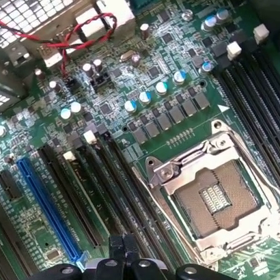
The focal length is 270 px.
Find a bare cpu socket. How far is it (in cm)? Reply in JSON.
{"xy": [215, 195], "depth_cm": 20.2}
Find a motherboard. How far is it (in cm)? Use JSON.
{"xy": [170, 88], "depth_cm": 20.3}
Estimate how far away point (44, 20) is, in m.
0.174
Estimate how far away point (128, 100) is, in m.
0.208
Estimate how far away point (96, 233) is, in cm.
21.2
